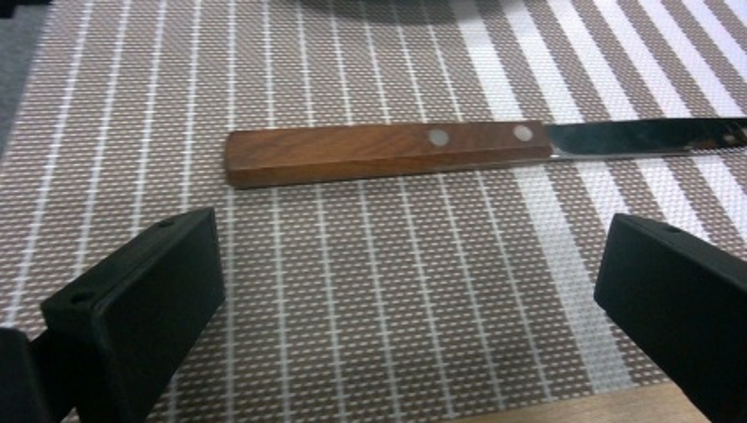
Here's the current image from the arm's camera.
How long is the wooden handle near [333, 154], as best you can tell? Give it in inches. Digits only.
3.9
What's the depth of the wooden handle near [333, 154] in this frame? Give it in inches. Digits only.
4.3
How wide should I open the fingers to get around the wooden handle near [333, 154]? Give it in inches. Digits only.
0.6
